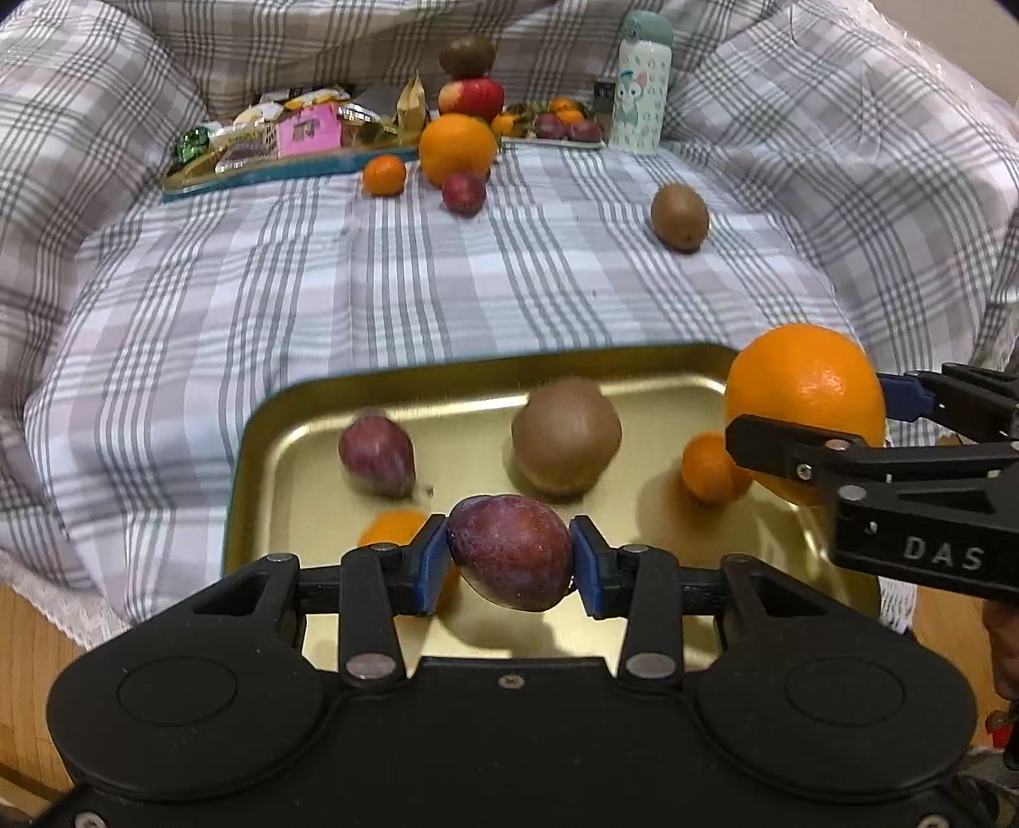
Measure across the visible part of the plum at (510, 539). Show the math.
True span ≈ 3.5 cm
Edges: (510, 494), (510, 608)
Span in pixels = 608 - 494 = 114 px
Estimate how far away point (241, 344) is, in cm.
26.1
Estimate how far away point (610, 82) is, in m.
0.498
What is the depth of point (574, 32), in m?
0.450
